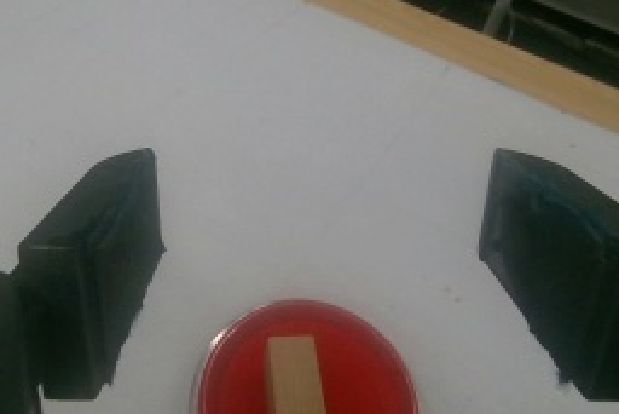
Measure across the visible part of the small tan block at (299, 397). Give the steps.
Physical size ~ 1.5 cm
Opposite edges: (272, 400), (322, 396)
Size in the image = sqrt((322 - 272)**2 + (400 - 396)**2) = 50 px
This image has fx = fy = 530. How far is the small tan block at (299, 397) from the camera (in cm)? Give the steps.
Distance from the camera = focal length * physical size / size in the image = 530 * 1.5 / 50 = 15.9 cm
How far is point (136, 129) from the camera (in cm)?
28.2
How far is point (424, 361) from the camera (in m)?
0.210
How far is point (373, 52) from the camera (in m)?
0.366
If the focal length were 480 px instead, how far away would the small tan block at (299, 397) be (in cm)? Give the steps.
Distance from the camera = focal length * physical size / size in the image = 480 * 1.5 / 50 = 14.4 cm
